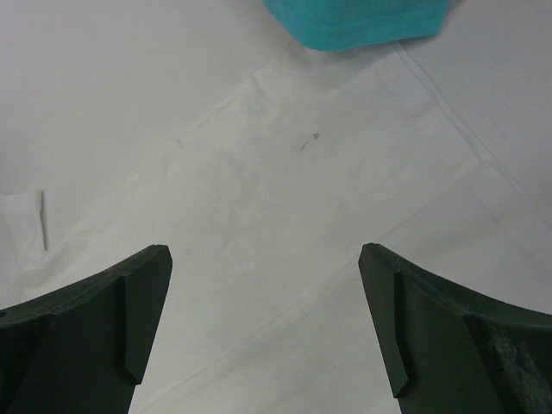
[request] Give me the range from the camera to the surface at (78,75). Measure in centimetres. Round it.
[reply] Approx. 37 centimetres
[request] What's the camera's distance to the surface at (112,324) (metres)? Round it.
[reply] Approx. 0.10 metres
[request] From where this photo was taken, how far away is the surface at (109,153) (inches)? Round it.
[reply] Approx. 14 inches
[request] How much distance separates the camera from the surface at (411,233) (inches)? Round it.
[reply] Approx. 10 inches
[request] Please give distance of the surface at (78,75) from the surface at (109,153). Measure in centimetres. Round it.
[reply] Approx. 10 centimetres
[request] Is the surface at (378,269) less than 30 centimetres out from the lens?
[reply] Yes
